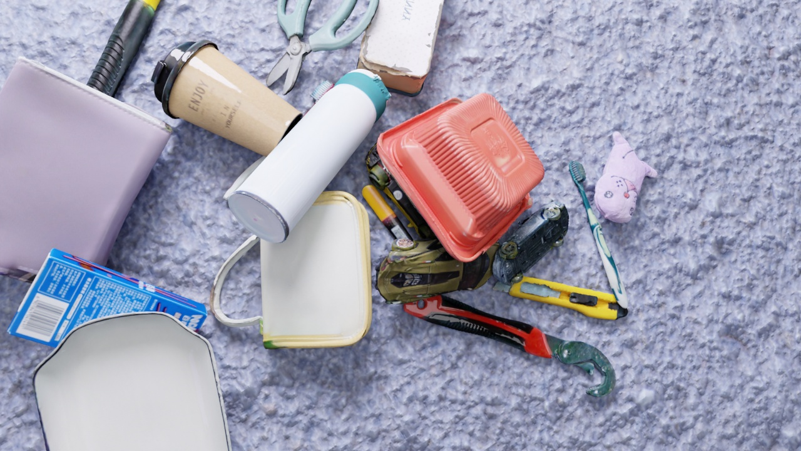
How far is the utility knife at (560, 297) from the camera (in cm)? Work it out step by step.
Opposite edges: (496, 282), (627, 311)
Real span parallel to the image plane ~ 16.1 cm
Apparent span = sqrt((627 - 496)**2 + (311 - 282)**2) = 134 px
Focal length ~ 570 px
Depth = focal length * real span / apparent span = 570 * 16.1 / 134 = 68.5 cm
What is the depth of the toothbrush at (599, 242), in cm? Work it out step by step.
Opposite edges: (573, 161), (623, 308)
Real span parallel to the image plane ~ 18.9 cm
Apparent span = sqrt((623 - 573)**2 + (308 - 161)**2) = 155 px
Depth = focal length * real span / apparent span = 570 * 18.9 / 155 = 69.5 cm
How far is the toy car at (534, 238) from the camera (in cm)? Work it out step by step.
Opposite edges: (492, 272), (568, 212)
Real span parallel to the image plane ~ 11.3 cm
Apparent span = sqrt((568 - 492)**2 + (272 - 212)**2) = 97 px
Depth = focal length * real span / apparent span = 570 * 11.3 / 97 = 66.4 cm
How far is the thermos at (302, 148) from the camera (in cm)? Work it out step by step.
Opposite edges: (372, 72), (249, 230)
Real span parallel to the image plane ~ 21.2 cm
Apparent span = sqrt((372 - 249)**2 + (230 - 72)**2) = 200 px
Depth = focal length * real span / apparent span = 570 * 21.2 / 200 = 60.4 cm
